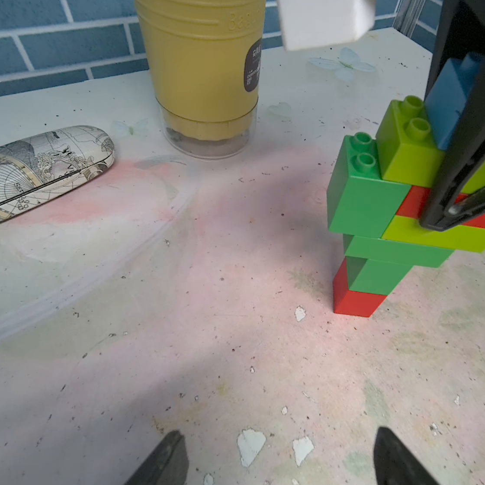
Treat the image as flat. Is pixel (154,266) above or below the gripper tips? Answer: Above.
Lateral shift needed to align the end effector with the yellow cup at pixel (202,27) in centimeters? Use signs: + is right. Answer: -6.0
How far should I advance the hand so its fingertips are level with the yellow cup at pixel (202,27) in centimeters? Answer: 22.0
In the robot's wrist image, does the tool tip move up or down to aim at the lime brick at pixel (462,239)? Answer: up
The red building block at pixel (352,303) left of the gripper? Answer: No.
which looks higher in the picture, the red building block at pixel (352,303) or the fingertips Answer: The red building block at pixel (352,303).
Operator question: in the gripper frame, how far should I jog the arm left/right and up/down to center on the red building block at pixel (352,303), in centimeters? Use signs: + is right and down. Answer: 6.1, 4.6
